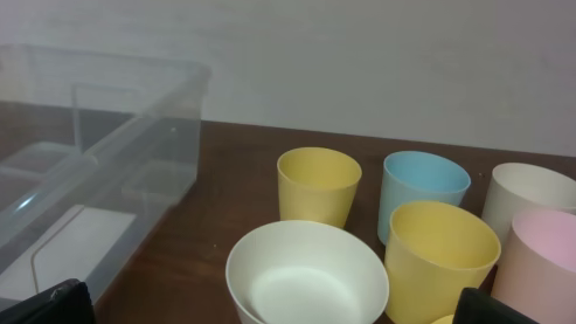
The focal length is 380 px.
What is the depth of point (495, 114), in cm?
55.2
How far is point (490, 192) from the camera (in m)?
0.355
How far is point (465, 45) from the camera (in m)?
0.511
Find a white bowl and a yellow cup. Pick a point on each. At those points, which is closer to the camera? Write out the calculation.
White bowl: pixel (306, 273), depth ≈ 33.4 cm
Yellow cup: pixel (319, 172), depth ≈ 37.8 cm
Comparison: 33.4 < 37.8
Closer to the camera: white bowl
